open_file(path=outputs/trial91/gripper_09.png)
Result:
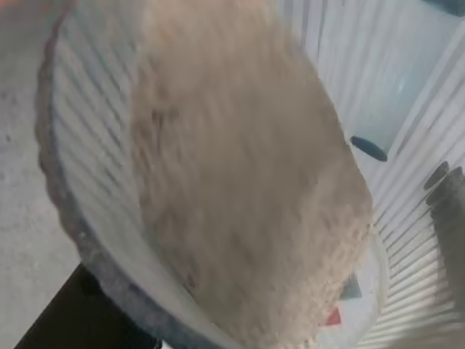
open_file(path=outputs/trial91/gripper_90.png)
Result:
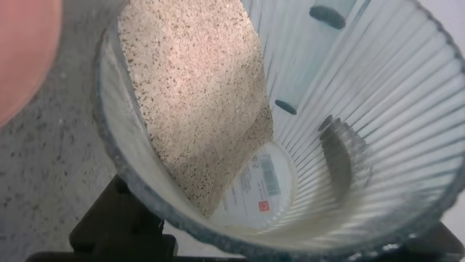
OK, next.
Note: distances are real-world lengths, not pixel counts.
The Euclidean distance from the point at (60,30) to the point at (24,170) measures 9.8 cm.
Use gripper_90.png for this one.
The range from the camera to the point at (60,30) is 16.5 cm.
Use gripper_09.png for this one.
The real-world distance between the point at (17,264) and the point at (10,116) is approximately 12.3 cm.
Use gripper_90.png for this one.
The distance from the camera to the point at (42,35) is 9.9 cm.
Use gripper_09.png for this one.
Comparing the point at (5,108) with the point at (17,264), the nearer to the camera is the point at (5,108).
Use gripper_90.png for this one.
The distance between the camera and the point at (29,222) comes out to 15.2 cm.
